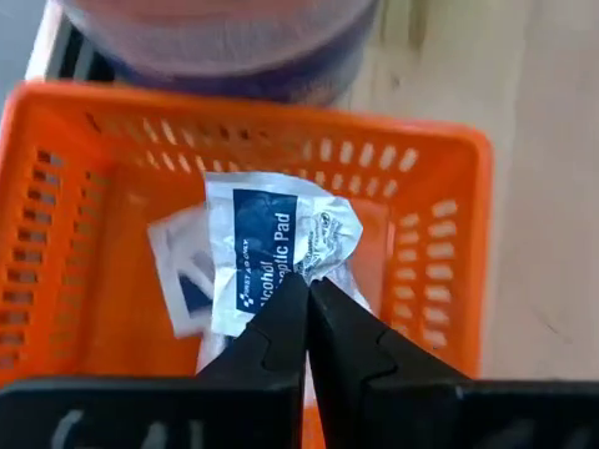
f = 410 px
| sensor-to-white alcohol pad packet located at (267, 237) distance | 10.5 centimetres. |
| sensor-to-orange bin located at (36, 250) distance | 13.3 centimetres. |
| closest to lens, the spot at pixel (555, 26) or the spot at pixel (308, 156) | The spot at pixel (308, 156). |
